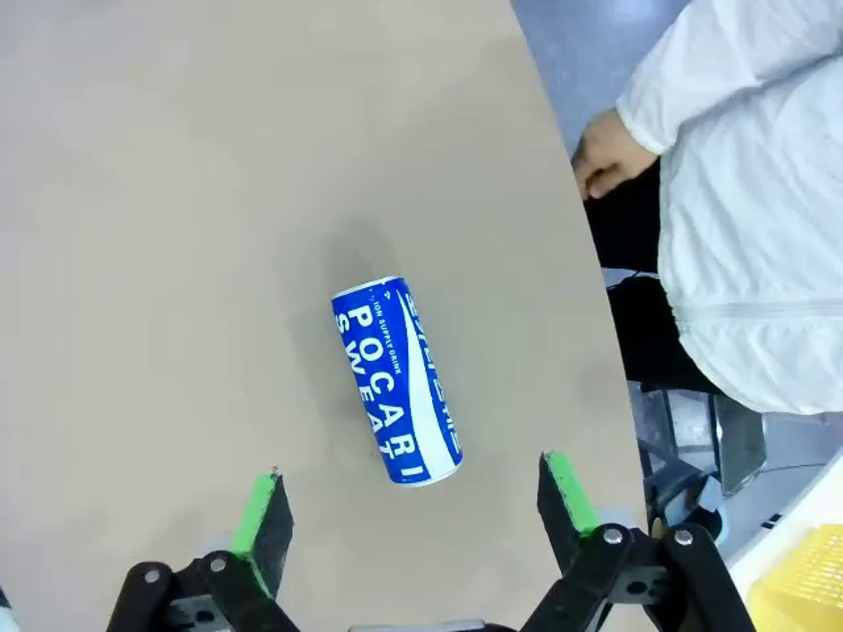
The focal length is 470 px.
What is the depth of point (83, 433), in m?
0.279
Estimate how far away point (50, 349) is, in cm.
27.4
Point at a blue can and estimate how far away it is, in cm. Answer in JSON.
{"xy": [385, 341], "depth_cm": 27.9}
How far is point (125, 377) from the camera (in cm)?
28.9
